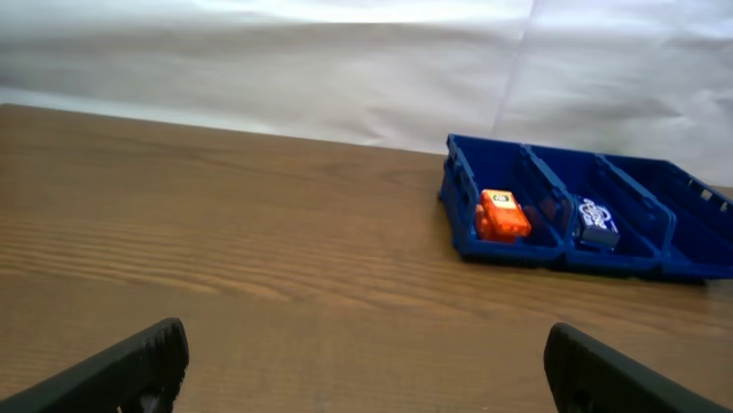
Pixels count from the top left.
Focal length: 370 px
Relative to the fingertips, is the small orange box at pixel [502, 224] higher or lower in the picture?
The small orange box at pixel [502, 224] is higher in the picture.
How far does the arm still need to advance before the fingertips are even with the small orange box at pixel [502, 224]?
275 mm ahead.
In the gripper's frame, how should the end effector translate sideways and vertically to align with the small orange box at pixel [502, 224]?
Shift 131 mm to the right and 113 mm down.
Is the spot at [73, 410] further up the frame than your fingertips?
No.
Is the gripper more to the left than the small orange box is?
Yes.
